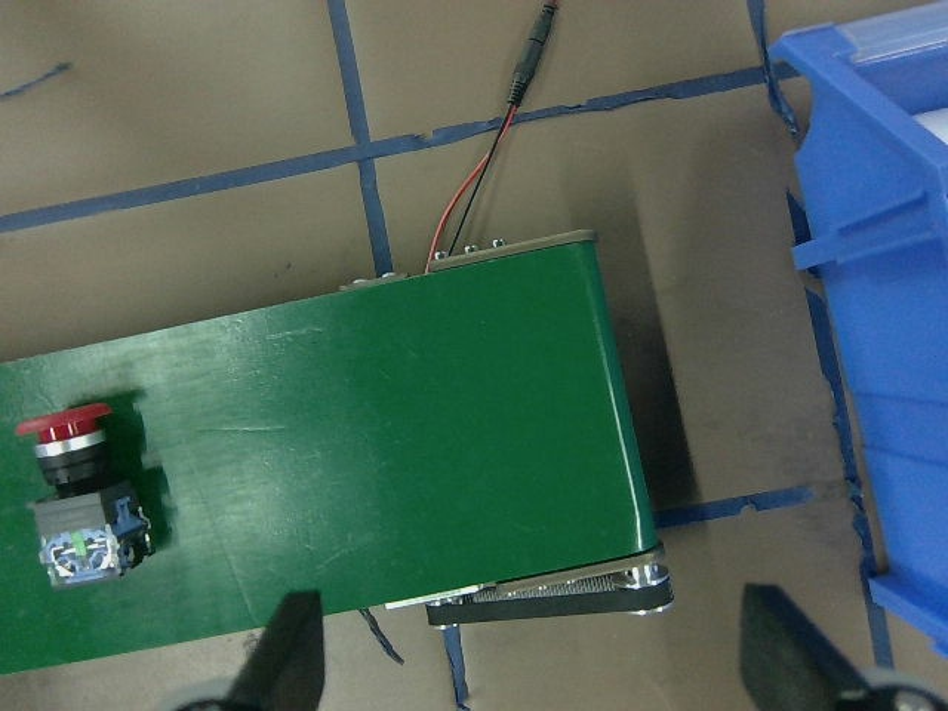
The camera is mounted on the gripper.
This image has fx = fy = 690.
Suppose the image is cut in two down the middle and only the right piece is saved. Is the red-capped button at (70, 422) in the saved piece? no
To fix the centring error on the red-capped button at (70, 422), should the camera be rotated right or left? left
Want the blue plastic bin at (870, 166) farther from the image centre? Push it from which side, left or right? left
